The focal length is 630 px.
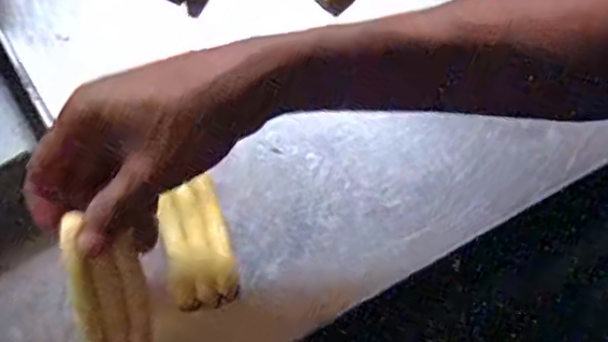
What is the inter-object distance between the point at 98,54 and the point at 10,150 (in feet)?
0.34

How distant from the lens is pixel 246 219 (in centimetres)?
46.1

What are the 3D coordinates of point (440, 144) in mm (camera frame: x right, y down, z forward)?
(101, -19, 464)

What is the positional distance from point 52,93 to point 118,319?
22.3cm

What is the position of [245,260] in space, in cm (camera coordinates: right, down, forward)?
(-4.1, 6.4, 44.6)

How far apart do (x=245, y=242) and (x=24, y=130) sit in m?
0.20

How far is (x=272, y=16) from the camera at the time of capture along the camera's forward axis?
0.52 m

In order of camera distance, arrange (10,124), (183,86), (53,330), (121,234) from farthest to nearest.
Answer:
(10,124) > (53,330) > (121,234) > (183,86)

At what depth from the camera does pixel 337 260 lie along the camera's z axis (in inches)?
17.73

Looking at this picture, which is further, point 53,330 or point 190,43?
point 190,43

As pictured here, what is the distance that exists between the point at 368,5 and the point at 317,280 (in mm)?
230

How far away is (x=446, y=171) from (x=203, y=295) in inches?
7.74

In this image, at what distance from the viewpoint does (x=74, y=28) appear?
0.52 metres

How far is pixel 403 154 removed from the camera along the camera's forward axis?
0.46m

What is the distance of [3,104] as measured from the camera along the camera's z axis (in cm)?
48.8

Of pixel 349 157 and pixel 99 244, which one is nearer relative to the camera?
pixel 99 244

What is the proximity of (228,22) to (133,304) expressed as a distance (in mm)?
250

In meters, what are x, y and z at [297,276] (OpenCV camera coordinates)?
(-0.005, 0.075, 0.444)

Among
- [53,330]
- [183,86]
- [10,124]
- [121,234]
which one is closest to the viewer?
[183,86]

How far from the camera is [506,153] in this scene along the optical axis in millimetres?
464

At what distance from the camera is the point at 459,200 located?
466 mm

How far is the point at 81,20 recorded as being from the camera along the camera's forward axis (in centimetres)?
52.4

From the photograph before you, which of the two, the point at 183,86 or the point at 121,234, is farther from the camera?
the point at 121,234
